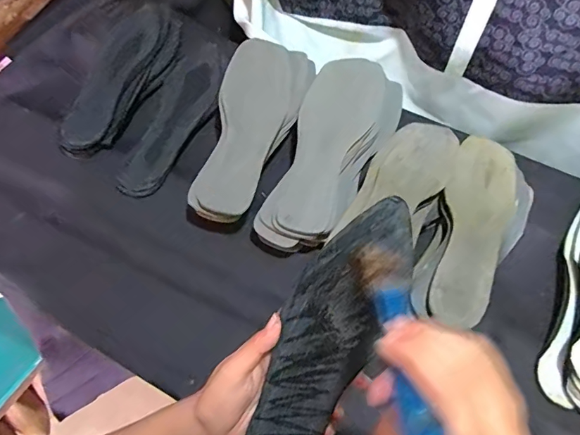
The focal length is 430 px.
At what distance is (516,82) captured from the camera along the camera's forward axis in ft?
2.208

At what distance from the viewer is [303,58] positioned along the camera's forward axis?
0.590 metres

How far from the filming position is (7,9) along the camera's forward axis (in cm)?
68.5

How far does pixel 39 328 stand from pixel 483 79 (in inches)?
32.82

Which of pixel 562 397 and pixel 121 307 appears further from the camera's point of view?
pixel 121 307

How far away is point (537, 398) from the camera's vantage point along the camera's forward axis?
449 mm

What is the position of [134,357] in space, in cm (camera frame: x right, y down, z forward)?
(-19.1, 17.2, 53.4)

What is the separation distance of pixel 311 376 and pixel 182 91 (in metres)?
0.456

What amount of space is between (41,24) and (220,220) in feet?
1.527

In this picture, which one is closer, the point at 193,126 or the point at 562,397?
the point at 562,397

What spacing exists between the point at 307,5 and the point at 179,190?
0.424 m

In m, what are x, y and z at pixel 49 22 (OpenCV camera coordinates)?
(-0.373, -0.302, 0.678)

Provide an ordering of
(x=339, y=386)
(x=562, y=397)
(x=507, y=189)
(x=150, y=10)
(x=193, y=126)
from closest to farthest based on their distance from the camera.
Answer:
(x=339, y=386), (x=562, y=397), (x=507, y=189), (x=193, y=126), (x=150, y=10)

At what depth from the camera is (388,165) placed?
20.40 inches

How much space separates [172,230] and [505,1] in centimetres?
54.4

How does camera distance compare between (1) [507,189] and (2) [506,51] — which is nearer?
(1) [507,189]

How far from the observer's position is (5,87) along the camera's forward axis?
24.18 inches

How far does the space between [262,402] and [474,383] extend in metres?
0.195

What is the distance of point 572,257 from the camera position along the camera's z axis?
509 millimetres

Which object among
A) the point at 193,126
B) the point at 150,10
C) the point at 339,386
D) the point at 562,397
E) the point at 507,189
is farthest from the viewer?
the point at 150,10

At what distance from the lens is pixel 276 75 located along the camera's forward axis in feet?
1.810

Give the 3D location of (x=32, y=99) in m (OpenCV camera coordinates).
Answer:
(-0.361, -0.165, 0.612)

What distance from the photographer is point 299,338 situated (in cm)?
32.6
